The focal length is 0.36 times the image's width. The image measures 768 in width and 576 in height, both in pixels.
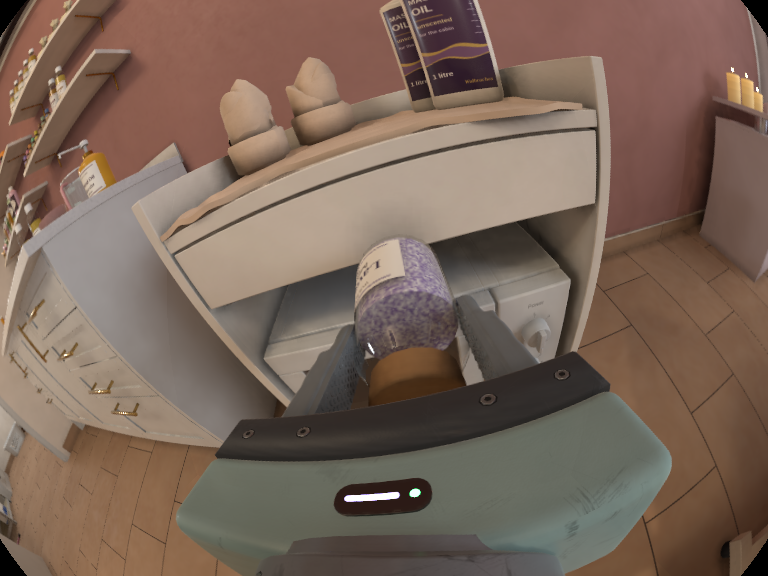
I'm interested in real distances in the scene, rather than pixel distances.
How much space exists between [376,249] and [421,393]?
0.110 metres

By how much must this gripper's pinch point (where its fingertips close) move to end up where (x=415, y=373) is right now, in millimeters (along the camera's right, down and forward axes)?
(-3, 11, -68)

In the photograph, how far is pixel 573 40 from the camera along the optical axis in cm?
48.7

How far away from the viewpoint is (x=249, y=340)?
1.166 ft

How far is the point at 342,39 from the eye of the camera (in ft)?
1.768

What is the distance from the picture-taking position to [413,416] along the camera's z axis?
6.4 cm

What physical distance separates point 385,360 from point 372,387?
0.048ft

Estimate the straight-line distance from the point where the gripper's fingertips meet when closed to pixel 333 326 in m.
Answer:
0.210

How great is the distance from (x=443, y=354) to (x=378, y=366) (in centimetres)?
3.2

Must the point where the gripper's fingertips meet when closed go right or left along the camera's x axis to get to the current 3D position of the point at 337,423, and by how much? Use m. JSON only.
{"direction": "left", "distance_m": 0.030}

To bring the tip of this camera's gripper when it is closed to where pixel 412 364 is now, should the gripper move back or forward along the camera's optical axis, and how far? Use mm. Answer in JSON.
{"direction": "back", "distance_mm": 63}

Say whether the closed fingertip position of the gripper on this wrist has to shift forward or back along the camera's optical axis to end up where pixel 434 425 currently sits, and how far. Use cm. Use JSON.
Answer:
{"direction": "back", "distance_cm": 12.4}

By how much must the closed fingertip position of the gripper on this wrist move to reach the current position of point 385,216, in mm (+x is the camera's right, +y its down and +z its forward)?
(-15, -89, 53)

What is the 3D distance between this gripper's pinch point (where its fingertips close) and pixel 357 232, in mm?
106

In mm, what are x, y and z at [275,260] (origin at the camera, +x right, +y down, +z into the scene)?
(-106, -27, 256)

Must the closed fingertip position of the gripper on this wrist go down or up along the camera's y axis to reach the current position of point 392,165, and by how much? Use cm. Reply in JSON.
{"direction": "up", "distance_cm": 12.6}

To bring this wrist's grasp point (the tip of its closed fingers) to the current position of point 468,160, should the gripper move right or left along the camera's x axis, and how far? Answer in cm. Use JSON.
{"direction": "right", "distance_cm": 5.4}

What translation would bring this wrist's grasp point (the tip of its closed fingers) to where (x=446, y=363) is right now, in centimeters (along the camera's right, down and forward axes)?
(1.2, 0.9, -5.9)

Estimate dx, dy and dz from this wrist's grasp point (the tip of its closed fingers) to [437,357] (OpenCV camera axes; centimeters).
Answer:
(0.8, 0.6, -5.8)

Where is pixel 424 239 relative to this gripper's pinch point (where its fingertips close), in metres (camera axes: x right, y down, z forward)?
(0.021, -0.071, 0.068)
